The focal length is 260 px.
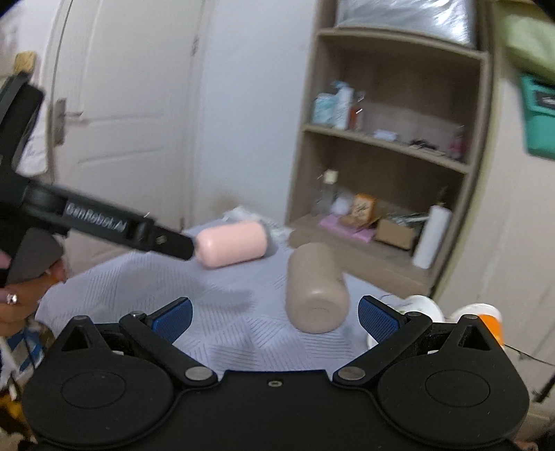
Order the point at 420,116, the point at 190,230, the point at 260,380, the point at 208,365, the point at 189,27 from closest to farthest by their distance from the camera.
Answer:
the point at 260,380, the point at 208,365, the point at 190,230, the point at 420,116, the point at 189,27

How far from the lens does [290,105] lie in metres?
1.05

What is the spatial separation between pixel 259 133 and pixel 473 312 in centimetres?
117.3

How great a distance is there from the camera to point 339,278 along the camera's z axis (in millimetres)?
289

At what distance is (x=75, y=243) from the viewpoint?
3.206 ft

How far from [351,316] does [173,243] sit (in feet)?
0.86

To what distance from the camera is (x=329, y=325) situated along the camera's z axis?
0.925ft

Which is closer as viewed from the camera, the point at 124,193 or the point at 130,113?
the point at 130,113

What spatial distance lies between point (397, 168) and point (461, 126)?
0.29 m

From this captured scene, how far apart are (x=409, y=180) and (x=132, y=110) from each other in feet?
4.09

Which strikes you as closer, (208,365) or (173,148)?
(208,365)

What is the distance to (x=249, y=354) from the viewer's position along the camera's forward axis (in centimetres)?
25.8

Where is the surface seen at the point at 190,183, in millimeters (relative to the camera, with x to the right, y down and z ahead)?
(-515, -346, 1487)

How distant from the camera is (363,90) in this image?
2.577ft

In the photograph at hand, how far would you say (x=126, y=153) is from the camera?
1062mm

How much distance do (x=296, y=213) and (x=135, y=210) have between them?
91.5cm

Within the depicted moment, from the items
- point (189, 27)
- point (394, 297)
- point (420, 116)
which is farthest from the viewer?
point (189, 27)

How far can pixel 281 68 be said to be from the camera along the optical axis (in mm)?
1004

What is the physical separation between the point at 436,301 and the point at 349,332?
39.6 centimetres

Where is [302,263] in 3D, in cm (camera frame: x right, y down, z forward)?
(3.3, 2.8, 31.6)

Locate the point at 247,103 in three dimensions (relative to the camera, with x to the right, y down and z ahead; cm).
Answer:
(-14.2, -68.9, 116.6)

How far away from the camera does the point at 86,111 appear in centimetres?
79.5

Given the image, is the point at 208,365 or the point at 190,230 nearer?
the point at 208,365
